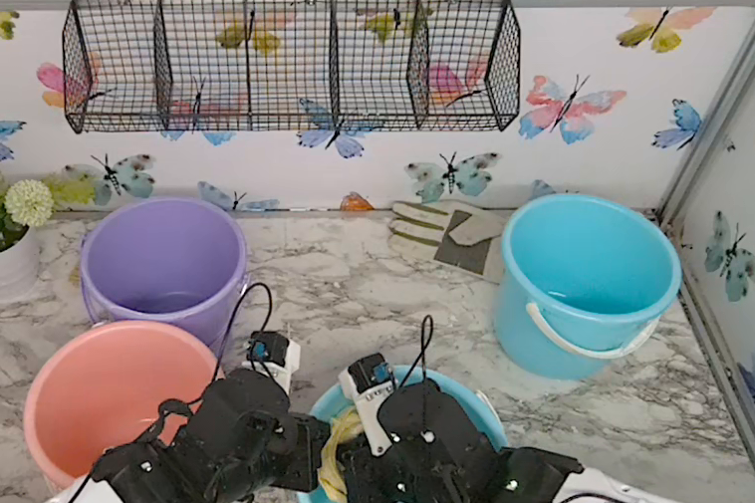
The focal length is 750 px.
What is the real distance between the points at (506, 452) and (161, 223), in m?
0.54
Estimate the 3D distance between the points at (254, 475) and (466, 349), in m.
0.52
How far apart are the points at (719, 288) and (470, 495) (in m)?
0.76
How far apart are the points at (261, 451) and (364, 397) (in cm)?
15.9
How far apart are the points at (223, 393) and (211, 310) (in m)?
0.31
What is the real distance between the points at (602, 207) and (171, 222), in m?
0.57
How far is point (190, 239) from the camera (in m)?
0.97
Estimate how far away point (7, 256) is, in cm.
103.9
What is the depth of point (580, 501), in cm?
54.9
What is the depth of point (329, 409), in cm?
78.9
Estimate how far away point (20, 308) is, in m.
1.12
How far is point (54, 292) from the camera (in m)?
1.14
